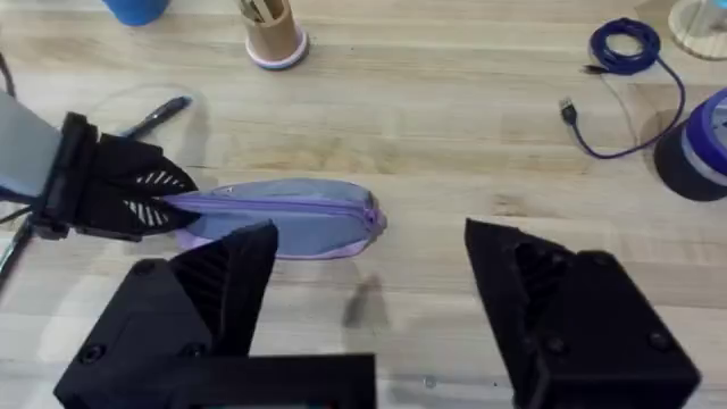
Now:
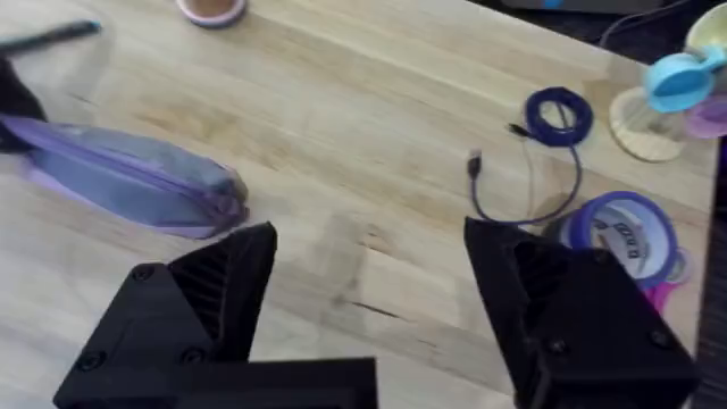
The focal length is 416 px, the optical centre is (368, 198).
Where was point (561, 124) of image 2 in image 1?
[632, 51]
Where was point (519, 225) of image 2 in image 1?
[629, 155]
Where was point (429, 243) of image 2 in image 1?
[557, 195]
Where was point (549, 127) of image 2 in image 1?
[622, 57]
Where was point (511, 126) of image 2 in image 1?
[586, 68]
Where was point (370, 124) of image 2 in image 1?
[460, 107]
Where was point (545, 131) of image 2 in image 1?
[619, 62]
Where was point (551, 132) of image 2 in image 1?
[625, 61]
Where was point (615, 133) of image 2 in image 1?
[682, 44]
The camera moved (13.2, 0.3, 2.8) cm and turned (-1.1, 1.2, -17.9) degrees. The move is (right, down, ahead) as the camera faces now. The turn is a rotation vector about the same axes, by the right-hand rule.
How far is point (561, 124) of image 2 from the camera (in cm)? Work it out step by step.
Match in image 1: (632, 51)
Lens distortion: small
Corrected for the turn = (632, 51) rotated by (1.1, -1.2, 17.9) degrees = (654, 131)
Disparity in x = 654 - 561 = 93 px
Pixels from centre = 654 - 368 = 286 px
Depth = (focal length × move right - pixels from centre × move ahead) / disparity = (416 × 13.2 - 286 × 2.8) / 93 = (5491.2 - 800.8) / 93 = 4690.4 / 93 = 50.4 cm
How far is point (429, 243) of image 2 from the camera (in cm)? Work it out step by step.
Match in image 1: (557, 195)
Lens distortion: small
Corrected for the turn = (557, 195) rotated by (1.1, -1.2, 17.9) degrees = (540, 244)
Disparity in x = 540 - 429 = 111 px
Pixels from centre = 540 - 368 = 172 px
Depth = (focal length × move right - pixels from centre × move ahead) / disparity = (416 × 13.2 - 172 × 2.8) / 111 = (5491.2 - 481.6) / 111 = 5009.6 / 111 = 45.1 cm
